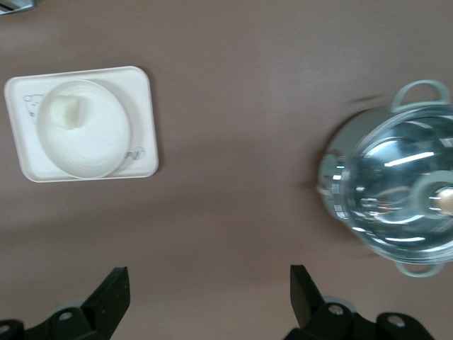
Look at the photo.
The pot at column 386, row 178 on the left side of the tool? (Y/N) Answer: N
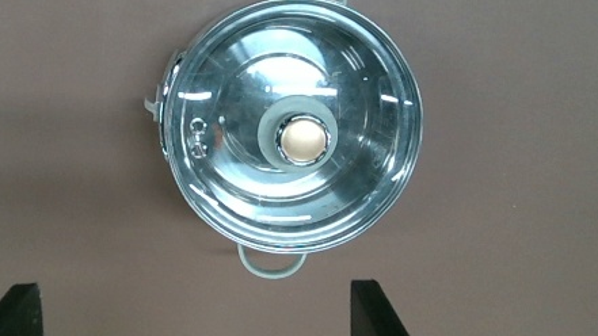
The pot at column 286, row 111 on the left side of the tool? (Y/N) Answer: N
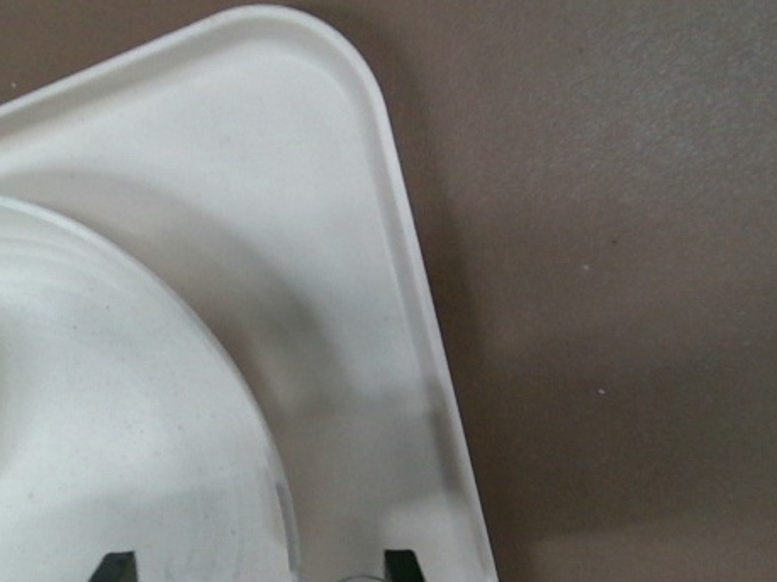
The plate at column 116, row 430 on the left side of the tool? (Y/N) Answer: Y
